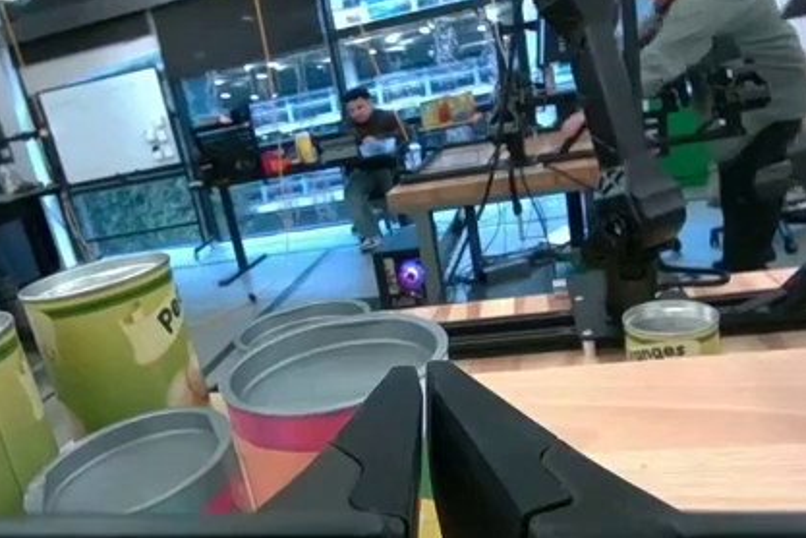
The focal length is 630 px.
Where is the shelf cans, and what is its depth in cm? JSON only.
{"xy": [122, 341], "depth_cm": 27.2}
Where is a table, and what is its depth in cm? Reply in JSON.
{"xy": [779, 422], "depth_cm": 25.2}
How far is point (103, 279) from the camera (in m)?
0.281
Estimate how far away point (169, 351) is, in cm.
28.6
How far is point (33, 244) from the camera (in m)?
3.745
